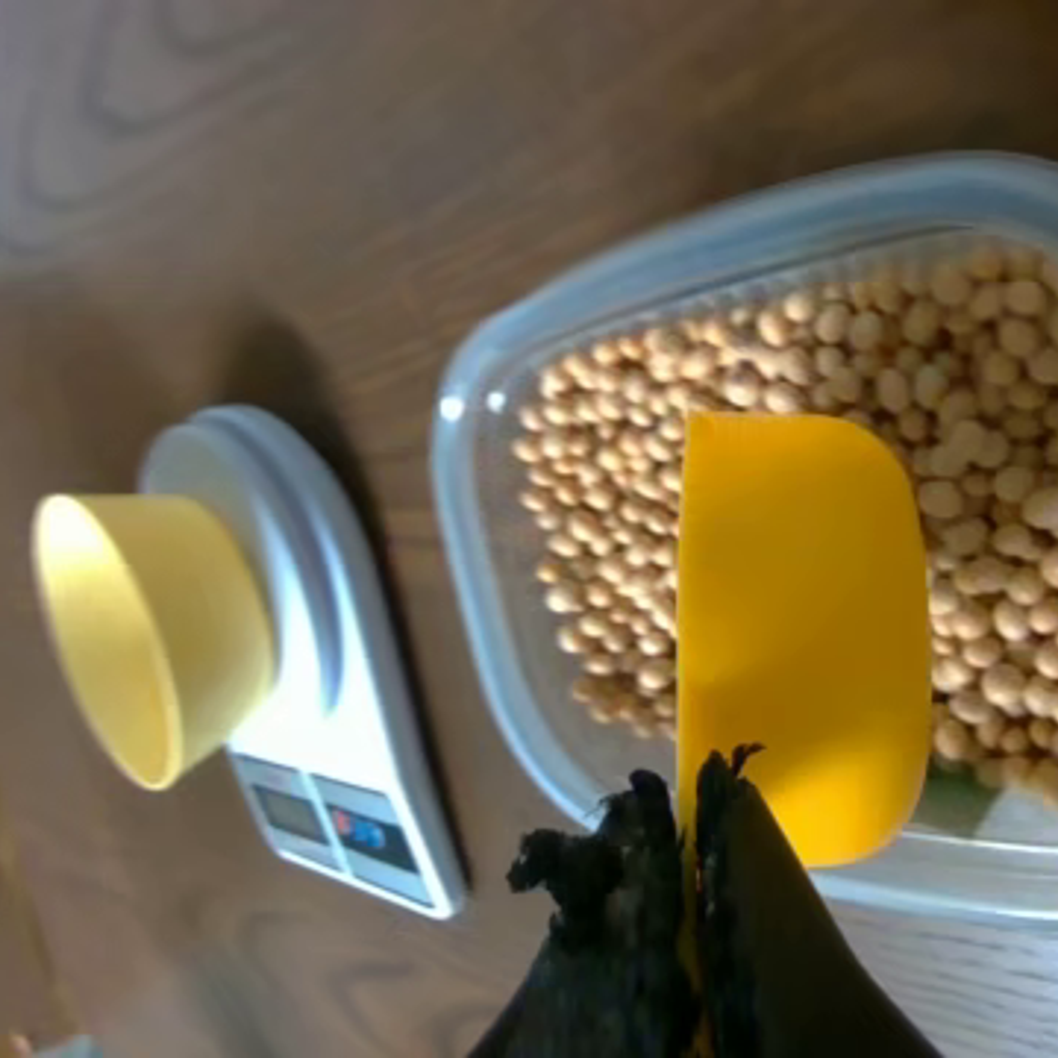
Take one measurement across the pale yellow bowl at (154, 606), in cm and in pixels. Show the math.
True size ≈ 10.1 cm
Edges: (116, 497), (203, 756)
Size in pixels = √((203 - 116)² + (756 - 497)²) = 273 px
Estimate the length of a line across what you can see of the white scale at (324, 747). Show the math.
True size ≈ 22.3 cm
Edges: (219, 405), (379, 897)
Size in pixels = √((379 - 219)² + (897 - 405)²) = 517 px
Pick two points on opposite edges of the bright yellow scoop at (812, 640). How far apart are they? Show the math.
True size ≈ 3.3 cm
Edges: (680, 640), (927, 640)
Size in pixels = 927 - 680 = 247 px
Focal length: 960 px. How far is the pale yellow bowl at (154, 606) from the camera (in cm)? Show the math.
Depth = focal length × true size / size in pixels = 960 × 10.1 / 273 = 35.5 cm
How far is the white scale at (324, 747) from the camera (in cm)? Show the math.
Depth = focal length × true size / size in pixels = 960 × 22.3 / 517 = 41.4 cm
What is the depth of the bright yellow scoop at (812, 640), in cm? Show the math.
Depth = focal length × true size / size in pixels = 960 × 3.3 / 247 = 12.8 cm
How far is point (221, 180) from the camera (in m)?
0.389
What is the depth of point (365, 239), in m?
0.335
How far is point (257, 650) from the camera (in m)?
0.361
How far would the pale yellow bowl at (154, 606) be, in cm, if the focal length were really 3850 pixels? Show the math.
Depth = focal length × true size / size in pixels = 3850 × 10.1 / 273 = 142.4 cm
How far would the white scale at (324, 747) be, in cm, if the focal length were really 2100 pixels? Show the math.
Depth = focal length × true size / size in pixels = 2100 × 22.3 / 517 = 90.6 cm
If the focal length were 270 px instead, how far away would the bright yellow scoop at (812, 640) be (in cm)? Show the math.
Depth = focal length × true size / size in pixels = 270 × 3.3 / 247 = 3.6 cm
